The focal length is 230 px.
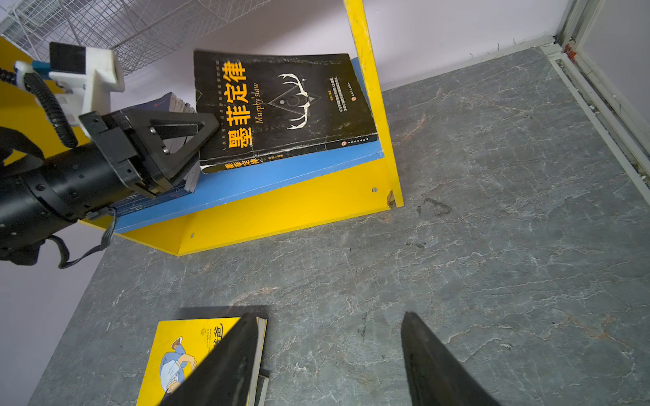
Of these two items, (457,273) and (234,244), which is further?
(234,244)

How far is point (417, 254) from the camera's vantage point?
0.340 meters

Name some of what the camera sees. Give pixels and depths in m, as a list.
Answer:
- black book [285, 106]: 0.288 m

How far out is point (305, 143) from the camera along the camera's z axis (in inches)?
10.65

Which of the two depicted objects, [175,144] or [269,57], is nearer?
[175,144]

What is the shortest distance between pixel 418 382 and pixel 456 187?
348 mm

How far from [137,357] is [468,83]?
0.820m

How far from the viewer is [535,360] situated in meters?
0.247

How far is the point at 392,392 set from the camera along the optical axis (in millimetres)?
278

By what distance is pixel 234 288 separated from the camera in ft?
1.421

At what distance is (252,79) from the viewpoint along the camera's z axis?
0.968ft

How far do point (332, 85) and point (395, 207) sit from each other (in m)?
0.207

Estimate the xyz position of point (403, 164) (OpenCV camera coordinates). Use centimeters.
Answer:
(14.0, -5.4, 42.0)

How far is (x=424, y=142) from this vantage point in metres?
0.426

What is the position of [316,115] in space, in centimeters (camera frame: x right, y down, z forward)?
(-1.5, -9.5, 28.7)

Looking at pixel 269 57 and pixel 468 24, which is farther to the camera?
pixel 468 24

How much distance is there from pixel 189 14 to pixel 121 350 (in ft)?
1.959

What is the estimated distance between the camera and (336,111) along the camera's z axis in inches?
11.47
